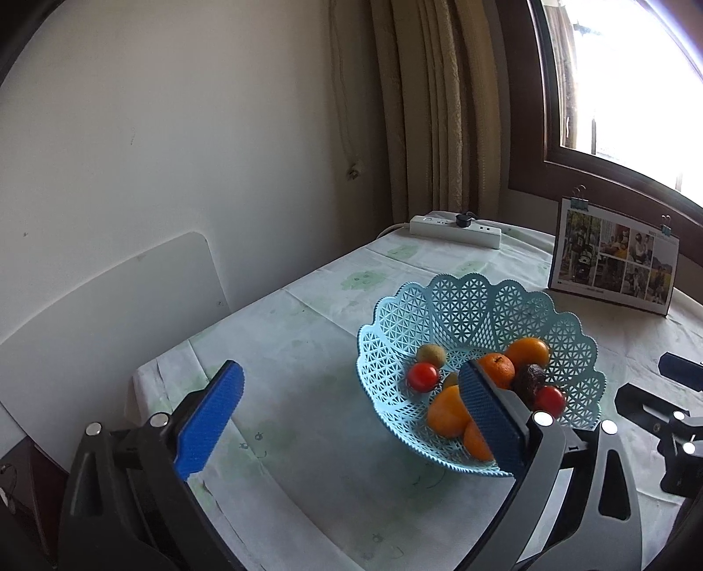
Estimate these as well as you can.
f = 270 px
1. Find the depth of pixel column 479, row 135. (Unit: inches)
Depth: 24.2 inches.
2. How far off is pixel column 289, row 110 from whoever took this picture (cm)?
Depth: 56.2 centimetres.
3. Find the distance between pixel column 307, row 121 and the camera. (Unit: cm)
I'd estimate 60.9 centimetres.
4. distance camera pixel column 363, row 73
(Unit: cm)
Roughly 63.6 centimetres.
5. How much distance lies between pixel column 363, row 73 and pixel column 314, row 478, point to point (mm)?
It comes to 931 millimetres.
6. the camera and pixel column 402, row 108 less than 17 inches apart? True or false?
False
